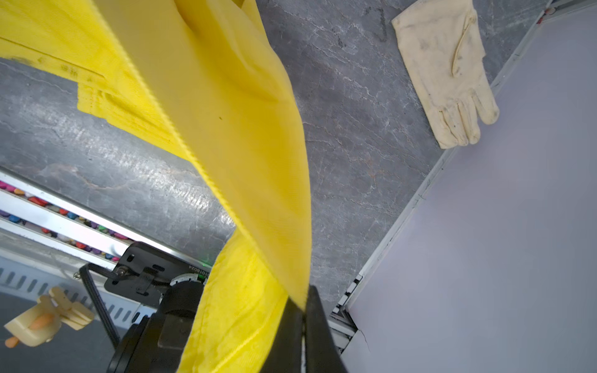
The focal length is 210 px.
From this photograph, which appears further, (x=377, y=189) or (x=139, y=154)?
(x=377, y=189)

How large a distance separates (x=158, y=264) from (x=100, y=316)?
0.081 metres

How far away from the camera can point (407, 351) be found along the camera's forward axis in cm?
34.8

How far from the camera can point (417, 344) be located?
342mm

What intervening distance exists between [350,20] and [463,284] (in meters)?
0.405

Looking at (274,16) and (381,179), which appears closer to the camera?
(274,16)

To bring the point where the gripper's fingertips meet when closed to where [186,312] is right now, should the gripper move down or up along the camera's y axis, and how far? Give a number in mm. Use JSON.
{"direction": "down", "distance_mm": 99}

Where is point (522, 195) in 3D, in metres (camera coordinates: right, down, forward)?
(0.340, 0.019, 0.318)

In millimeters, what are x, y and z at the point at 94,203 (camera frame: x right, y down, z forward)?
(-248, 24, 253)

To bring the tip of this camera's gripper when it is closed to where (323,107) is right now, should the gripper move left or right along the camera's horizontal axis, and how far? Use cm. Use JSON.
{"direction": "right", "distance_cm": 3.5}

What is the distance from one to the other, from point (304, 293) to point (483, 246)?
0.379 m

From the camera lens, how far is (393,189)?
0.370 metres

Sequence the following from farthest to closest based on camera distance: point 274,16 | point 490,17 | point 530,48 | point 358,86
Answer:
1. point 530,48
2. point 490,17
3. point 358,86
4. point 274,16

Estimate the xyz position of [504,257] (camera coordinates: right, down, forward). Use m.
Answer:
(0.299, 0.103, 0.305)

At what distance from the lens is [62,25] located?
0.206 m

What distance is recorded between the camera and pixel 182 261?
0.298 meters

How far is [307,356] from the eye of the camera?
6.0 cm

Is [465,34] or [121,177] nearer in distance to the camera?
[121,177]

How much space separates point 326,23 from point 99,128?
0.994 feet

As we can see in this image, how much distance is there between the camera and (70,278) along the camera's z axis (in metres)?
0.263

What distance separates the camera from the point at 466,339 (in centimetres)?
30.0

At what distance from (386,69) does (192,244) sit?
0.374m

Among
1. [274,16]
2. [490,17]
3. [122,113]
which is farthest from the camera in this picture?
[490,17]

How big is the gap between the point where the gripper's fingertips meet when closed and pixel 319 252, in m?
0.271

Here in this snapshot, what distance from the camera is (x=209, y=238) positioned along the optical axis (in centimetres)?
30.1

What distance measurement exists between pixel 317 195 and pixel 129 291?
285mm

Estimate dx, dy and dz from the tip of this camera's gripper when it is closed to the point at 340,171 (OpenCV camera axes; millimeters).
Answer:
(64, -66, 239)
